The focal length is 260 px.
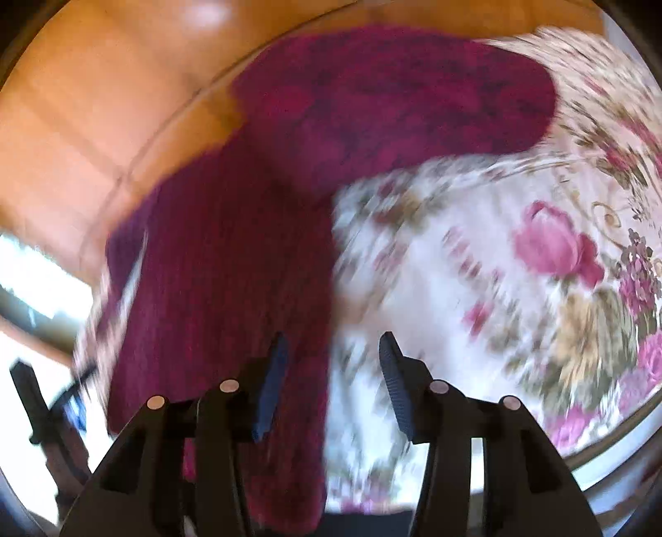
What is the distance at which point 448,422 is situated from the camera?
58 millimetres

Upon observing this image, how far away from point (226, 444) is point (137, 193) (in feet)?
2.703

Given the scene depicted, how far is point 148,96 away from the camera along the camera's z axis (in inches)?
13.39

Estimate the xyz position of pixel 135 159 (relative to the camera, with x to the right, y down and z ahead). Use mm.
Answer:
(-524, -310, 476)

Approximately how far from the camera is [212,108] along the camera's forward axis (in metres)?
0.414

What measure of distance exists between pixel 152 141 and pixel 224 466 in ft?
2.270

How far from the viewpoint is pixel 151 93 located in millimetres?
338

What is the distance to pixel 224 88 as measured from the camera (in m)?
0.379

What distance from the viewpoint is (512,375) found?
0.375 ft

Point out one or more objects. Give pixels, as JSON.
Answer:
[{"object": "sleeve", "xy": [393, 95]}, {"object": "dark stand", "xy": [37, 413]}, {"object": "bedspread", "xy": [497, 269]}]

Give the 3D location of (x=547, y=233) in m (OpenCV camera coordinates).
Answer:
(0.163, -0.031, 0.138)

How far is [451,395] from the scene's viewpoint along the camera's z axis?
6.9 cm

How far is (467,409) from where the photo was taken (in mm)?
62
